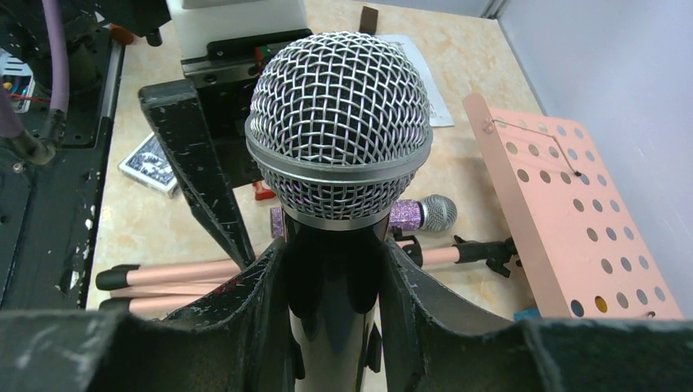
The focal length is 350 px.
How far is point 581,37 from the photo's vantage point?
618 millimetres

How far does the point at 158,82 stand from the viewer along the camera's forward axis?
0.486m

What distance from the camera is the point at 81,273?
35.8cm

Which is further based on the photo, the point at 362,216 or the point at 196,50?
the point at 196,50

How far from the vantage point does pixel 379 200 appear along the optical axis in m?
0.097

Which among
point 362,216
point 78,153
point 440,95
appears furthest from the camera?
point 440,95

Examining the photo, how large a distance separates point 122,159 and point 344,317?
41.4 centimetres

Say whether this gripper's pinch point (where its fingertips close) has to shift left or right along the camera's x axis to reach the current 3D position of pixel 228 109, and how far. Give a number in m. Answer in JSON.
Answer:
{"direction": "left", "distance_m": 0.057}

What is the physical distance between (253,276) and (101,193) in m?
0.396

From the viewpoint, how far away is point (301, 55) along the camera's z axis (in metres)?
0.088

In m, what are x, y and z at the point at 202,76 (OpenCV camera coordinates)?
(-0.064, -0.054, 0.156)

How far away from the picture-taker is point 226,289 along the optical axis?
0.303ft

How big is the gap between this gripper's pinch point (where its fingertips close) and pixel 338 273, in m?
0.036

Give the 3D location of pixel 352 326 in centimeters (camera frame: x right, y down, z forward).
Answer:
(0.2, 4.6, 12.7)

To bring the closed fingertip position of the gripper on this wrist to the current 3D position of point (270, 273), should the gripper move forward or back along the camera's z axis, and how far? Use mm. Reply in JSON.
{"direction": "back", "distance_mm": 44}

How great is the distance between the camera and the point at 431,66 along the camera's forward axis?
64.5 centimetres

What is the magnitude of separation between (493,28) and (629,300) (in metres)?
0.589

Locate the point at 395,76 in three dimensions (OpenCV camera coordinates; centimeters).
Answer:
(1.2, -3.1, 9.0)

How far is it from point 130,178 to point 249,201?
13.9 cm

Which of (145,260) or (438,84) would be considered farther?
(438,84)

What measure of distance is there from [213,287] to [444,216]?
0.282m

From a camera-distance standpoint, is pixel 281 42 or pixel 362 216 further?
pixel 281 42

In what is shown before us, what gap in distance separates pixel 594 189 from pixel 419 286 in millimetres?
547

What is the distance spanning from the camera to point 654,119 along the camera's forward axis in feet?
1.691

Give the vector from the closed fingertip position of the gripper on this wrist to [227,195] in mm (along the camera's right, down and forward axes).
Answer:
(-54, -22, 23)

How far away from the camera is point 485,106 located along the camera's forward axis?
1.470 feet

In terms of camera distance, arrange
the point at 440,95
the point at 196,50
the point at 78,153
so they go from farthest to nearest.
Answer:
the point at 440,95, the point at 78,153, the point at 196,50
